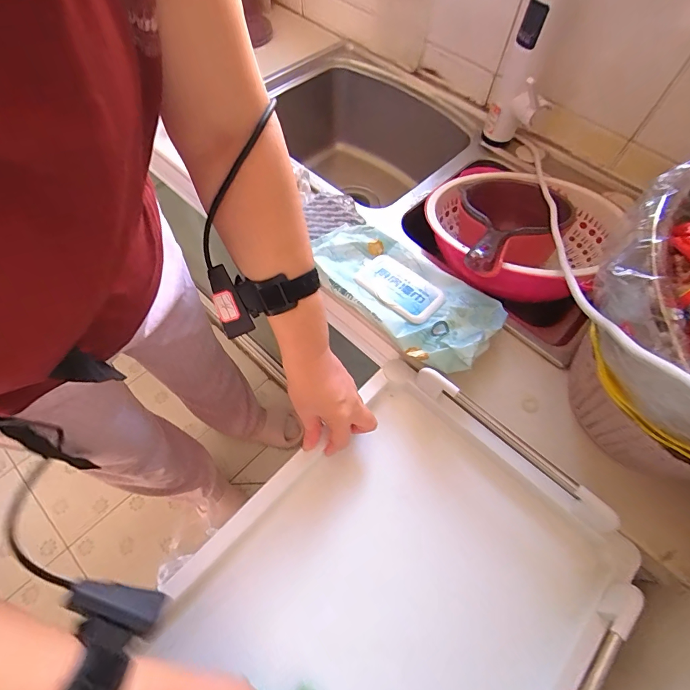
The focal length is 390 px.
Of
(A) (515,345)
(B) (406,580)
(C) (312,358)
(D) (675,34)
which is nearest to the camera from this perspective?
(C) (312,358)

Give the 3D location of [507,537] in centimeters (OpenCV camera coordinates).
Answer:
(18.3, 21.7, 44.2)

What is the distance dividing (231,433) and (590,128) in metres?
1.05

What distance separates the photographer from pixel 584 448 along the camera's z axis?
0.45 m

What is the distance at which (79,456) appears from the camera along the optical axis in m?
0.54

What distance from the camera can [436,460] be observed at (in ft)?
1.57

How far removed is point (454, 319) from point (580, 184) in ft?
1.33

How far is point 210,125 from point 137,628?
37.5 cm

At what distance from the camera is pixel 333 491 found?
478 mm

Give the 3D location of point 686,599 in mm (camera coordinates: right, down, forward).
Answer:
(340, 254, 391)

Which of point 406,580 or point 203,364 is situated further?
point 203,364

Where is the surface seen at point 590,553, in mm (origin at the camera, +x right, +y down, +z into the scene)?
(258, 220, 414)

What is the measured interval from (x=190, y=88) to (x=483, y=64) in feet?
2.07

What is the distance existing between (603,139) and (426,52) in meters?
0.38

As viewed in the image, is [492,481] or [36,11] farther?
[492,481]

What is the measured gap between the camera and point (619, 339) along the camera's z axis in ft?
0.97

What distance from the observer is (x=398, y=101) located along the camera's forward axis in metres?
0.83

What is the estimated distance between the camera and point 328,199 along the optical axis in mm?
617

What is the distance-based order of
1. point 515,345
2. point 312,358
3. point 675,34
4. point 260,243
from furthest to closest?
point 675,34, point 515,345, point 312,358, point 260,243

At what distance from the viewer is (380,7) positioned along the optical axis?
768mm

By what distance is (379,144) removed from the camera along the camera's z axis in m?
0.90

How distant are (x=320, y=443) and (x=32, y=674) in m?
0.29

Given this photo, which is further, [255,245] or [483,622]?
[483,622]
